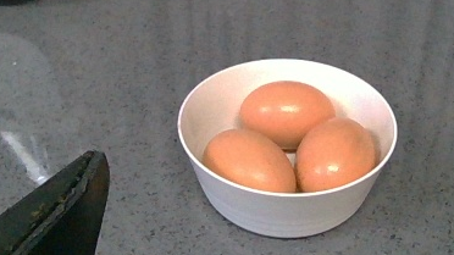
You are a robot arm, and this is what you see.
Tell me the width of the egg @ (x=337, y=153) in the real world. Roughly 44 mm.
